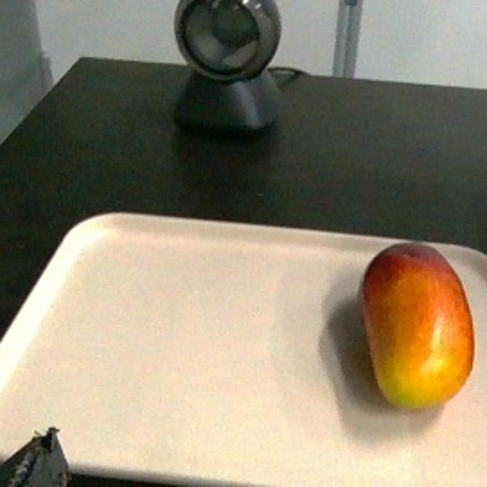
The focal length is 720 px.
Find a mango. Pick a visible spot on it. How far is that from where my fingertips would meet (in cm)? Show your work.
Where the fingertips would meet: at (352, 442), depth: about 10.0 cm
Mango: at (416, 324), depth: about 38.1 cm
Forward = object depth - fingertip depth = 38.1 - 10.0 = 28.1 cm
Right of the fingertips: about 5.8 cm
Down from the fingertips: about 0.1 cm
Total distance = sqrt(forward^2 + right^2 + down^2) = sqrt(28.1^2 + 5.8^2 + 0.1^2) = 28.7 cm
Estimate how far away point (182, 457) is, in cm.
36.9
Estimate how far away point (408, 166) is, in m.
0.630
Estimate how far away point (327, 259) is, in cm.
51.0
